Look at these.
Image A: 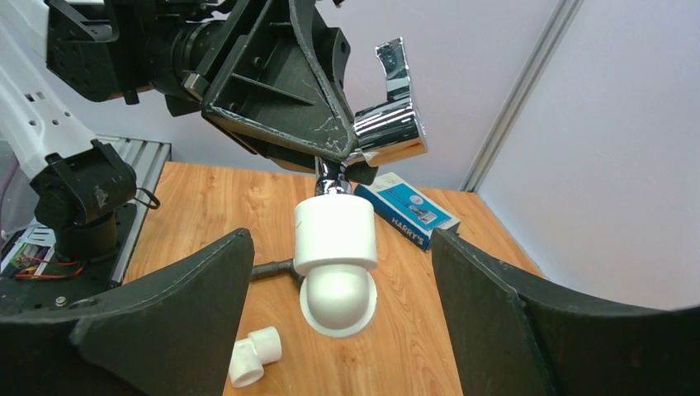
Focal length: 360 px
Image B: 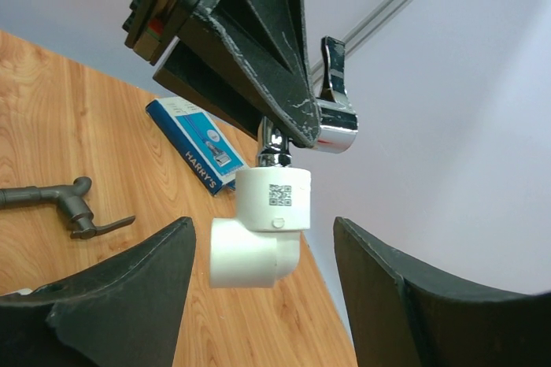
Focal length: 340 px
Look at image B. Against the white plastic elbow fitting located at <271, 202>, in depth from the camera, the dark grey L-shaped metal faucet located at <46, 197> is farther.
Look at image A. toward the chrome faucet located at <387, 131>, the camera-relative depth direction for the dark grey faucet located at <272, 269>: closer
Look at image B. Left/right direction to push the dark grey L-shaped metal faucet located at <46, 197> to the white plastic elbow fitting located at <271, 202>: right.
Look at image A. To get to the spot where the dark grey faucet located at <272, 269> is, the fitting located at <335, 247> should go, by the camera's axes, 100 millimetres left, 83 millimetres down and 357 millimetres forward.
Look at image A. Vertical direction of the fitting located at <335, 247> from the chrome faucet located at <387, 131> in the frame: down
